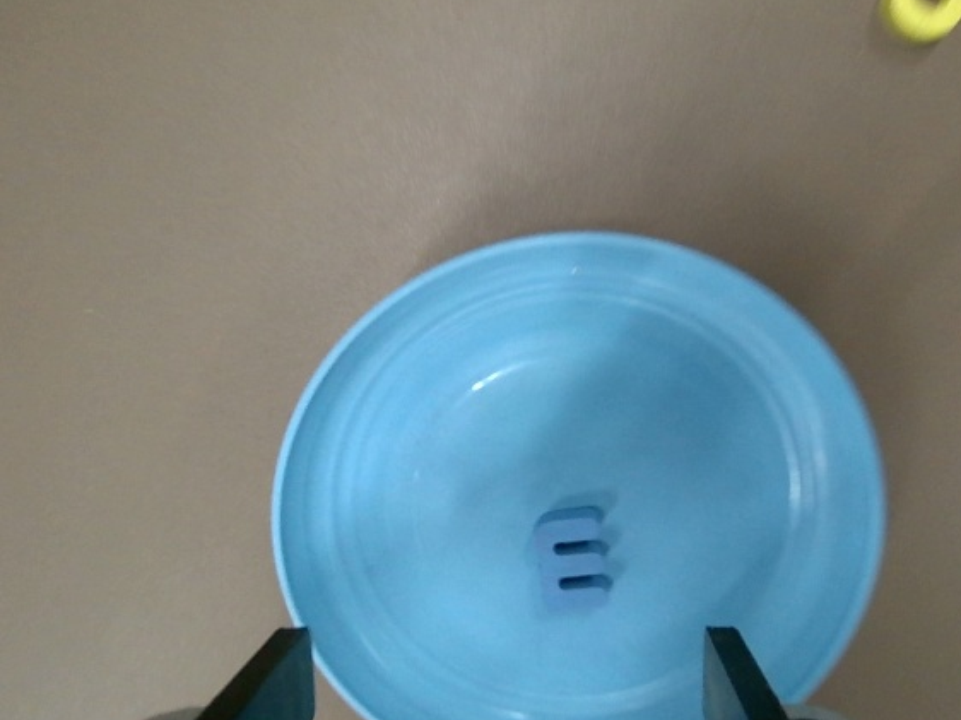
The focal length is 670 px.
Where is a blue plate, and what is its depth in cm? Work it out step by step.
Position in the image: (618, 375)
Edge pixels: (331, 679), (821, 341)
Apparent size = sqrt((821 - 331)^2 + (679 - 341)^2) = 595 px
Real size: about 19.4 cm
Depth = focal length * real size / apparent size = 670 * 19.4 / 595 = 21.8 cm
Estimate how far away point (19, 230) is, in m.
0.212
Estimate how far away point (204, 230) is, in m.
0.213
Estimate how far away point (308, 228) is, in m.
0.214
